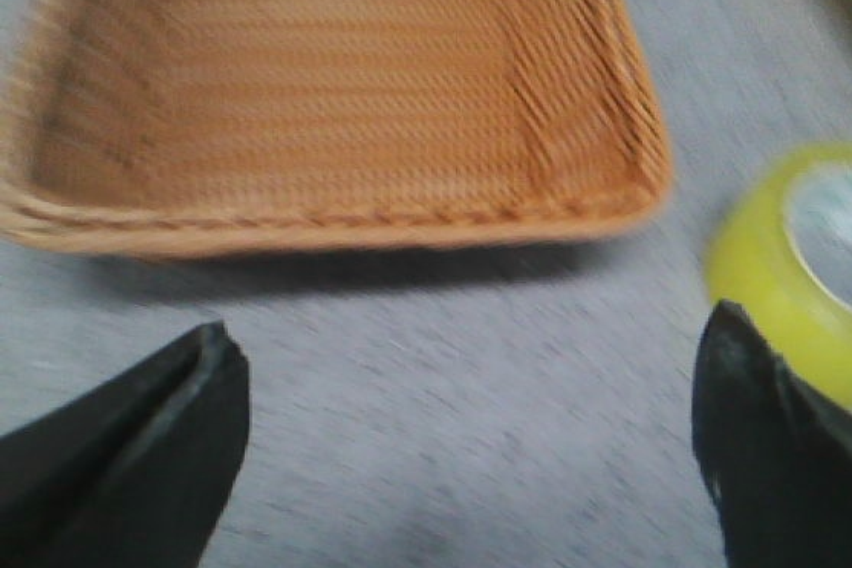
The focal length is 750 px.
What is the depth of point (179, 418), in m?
0.085
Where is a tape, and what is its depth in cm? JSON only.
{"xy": [848, 251], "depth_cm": 36.0}
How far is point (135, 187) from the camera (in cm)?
30.1
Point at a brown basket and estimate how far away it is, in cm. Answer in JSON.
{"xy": [263, 66], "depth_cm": 35.5}
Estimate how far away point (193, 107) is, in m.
0.334
